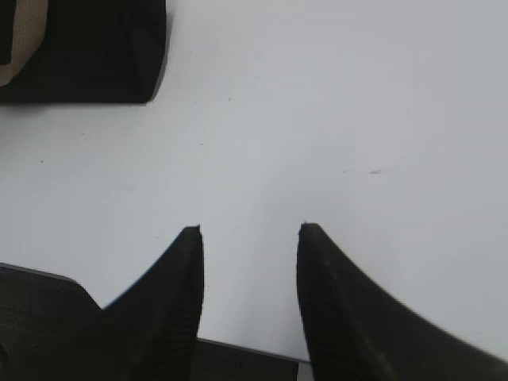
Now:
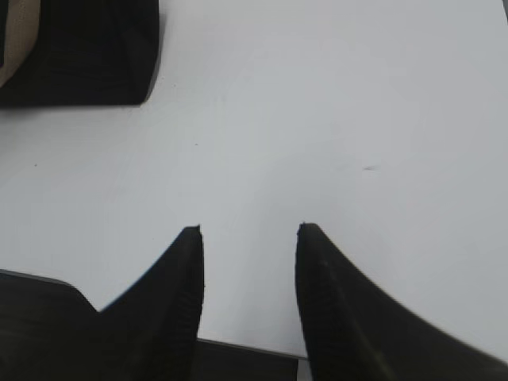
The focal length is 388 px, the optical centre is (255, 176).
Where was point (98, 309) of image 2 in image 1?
[101, 306]
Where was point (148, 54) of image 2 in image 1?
[155, 53]
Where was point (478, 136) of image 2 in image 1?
[483, 141]
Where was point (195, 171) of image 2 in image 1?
[199, 170]
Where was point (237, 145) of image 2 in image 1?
[242, 146]
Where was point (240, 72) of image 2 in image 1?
[245, 73]
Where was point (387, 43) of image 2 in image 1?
[394, 46]
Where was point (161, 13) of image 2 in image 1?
[168, 12]
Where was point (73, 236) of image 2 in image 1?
[76, 233]
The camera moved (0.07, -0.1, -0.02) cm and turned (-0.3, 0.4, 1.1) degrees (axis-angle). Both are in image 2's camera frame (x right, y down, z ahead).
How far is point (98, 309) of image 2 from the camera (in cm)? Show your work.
Same point in image 1: (101, 306)
Lens distortion: small
Without the rotation = (101, 306) rotated by (0.3, -0.4, -1.1) degrees = (101, 307)
Parallax in x = 101 - 98 = 3 px, too small to triangulate
Estimated depth ≈ 30.9 cm
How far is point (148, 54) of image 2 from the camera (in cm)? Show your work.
Same point in image 1: (155, 53)
Lens distortion: small
Without the rotation = (155, 53) rotated by (0.3, -0.4, -1.1) degrees = (150, 53)
Parallax in x = 150 - 148 = 2 px, too small to triangulate
Estimated depth ≈ 39.5 cm
